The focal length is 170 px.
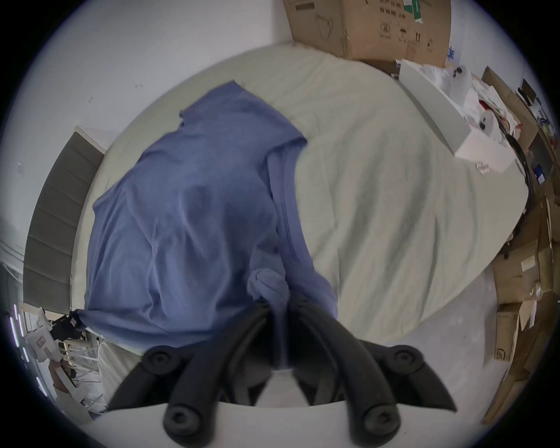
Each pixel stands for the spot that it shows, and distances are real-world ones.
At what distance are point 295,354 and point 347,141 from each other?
23.9cm

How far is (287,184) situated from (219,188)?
84 millimetres

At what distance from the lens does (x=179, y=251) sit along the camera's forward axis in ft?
0.543

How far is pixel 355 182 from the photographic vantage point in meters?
0.175

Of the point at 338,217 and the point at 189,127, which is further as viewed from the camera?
the point at 189,127

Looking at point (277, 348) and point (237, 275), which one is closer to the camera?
point (277, 348)

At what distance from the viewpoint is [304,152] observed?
20.4 cm

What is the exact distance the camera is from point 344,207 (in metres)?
0.168

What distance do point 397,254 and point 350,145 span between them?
0.488ft

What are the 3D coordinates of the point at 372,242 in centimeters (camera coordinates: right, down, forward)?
(9.3, 1.8, 14.9)

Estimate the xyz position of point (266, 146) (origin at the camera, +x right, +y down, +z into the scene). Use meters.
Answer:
(-0.018, -0.103, 0.206)

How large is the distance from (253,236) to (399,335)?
0.187 metres

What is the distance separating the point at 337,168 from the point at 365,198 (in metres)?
0.051

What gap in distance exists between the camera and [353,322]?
12.9 centimetres

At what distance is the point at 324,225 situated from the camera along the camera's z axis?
0.167 m

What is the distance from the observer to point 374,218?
157mm

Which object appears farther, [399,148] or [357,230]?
[399,148]

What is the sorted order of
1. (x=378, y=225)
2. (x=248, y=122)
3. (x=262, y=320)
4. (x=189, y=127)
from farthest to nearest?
(x=189, y=127) → (x=248, y=122) → (x=378, y=225) → (x=262, y=320)

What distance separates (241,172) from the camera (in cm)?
19.7

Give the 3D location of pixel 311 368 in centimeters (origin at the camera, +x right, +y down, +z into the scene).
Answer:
(1.6, 7.2, 6.1)

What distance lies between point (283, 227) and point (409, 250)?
13.8 cm

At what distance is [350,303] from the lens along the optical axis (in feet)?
0.445

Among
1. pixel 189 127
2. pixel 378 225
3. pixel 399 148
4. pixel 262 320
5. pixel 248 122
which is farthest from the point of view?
pixel 189 127
